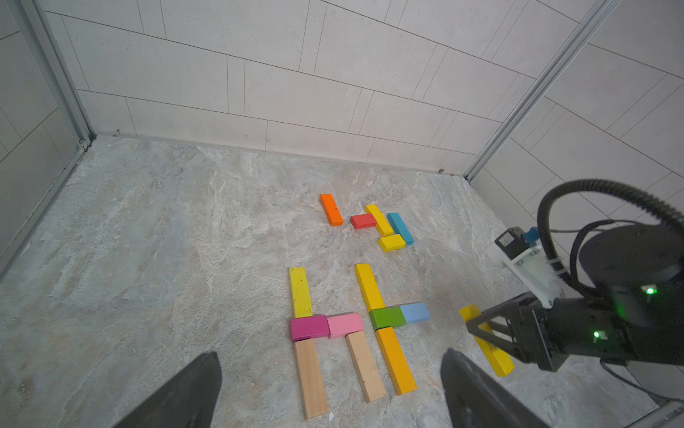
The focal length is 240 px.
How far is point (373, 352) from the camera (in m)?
0.384
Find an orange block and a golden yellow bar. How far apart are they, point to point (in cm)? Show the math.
Orange block: pixel (331, 209), depth ≈ 55.1 cm
Golden yellow bar: pixel (368, 287), depth ≈ 44.6 cm
Gap in the image plane ≈ 15.8 cm
Depth gap = 55.1 − 44.6 = 10.5 cm
Total distance = √(gap in the image plane² + depth gap²) = √(15.8² + 10.5²) = 19.0 cm
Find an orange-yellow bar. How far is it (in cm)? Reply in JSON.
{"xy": [395, 361], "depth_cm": 37.4}
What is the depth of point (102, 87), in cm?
48.4
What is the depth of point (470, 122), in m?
0.760
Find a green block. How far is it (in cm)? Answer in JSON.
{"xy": [387, 317], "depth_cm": 41.8}
